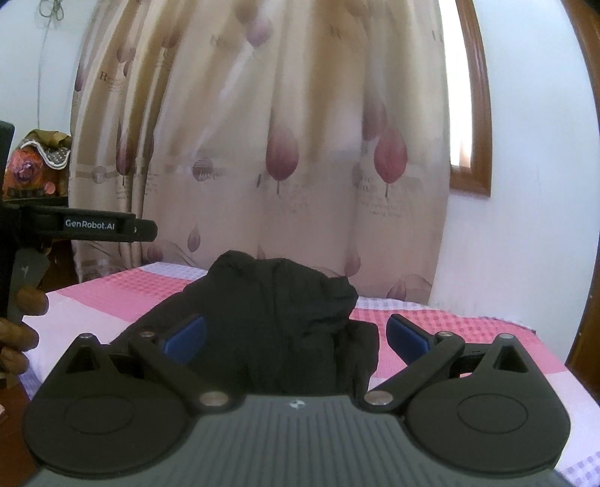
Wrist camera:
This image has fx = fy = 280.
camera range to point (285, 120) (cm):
67.4
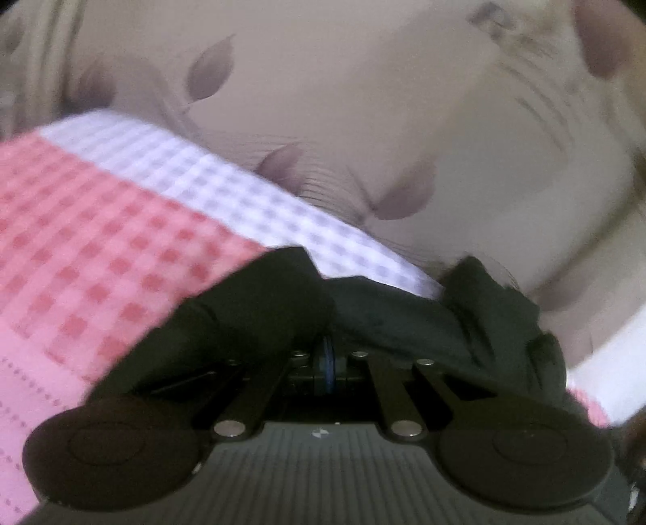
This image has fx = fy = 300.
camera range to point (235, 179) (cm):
29.3
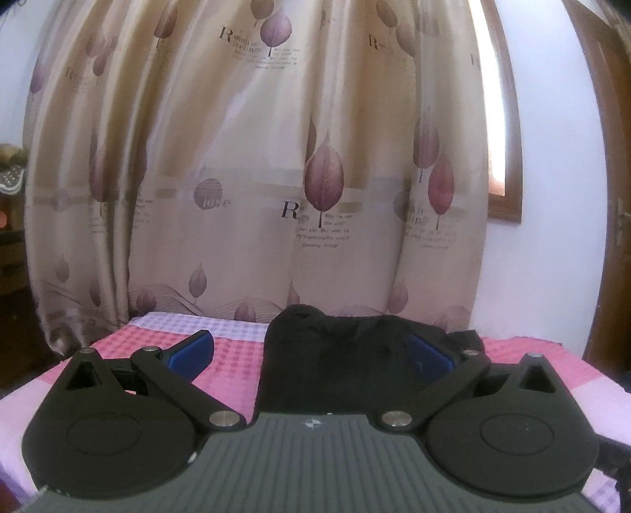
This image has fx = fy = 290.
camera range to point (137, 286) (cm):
67.2
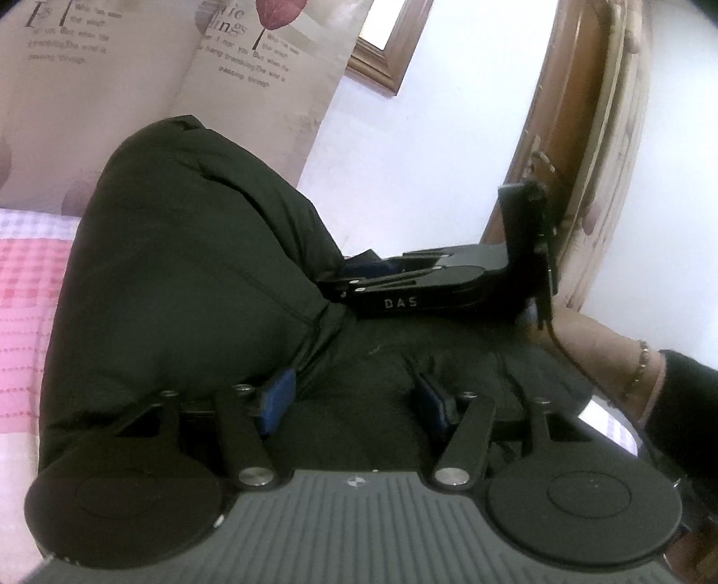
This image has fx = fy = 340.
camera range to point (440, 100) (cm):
59.6
